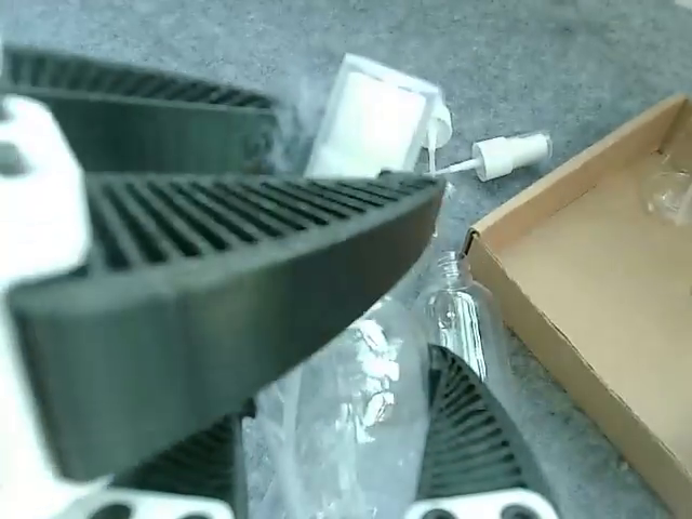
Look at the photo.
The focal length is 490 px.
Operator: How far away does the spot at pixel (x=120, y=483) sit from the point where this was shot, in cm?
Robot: 7.8
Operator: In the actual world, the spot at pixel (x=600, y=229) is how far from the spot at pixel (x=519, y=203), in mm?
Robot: 63
